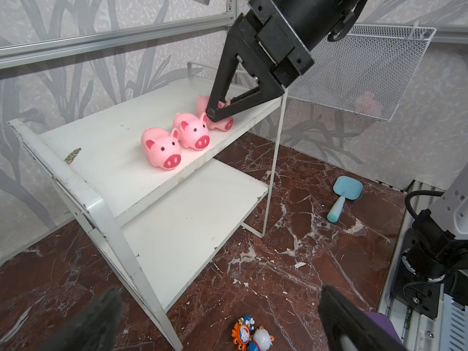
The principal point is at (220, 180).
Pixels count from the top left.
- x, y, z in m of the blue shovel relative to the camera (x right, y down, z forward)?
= 0.387, 0.019, 0.621
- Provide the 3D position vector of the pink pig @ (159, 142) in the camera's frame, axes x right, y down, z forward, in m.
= -0.054, -0.032, 0.181
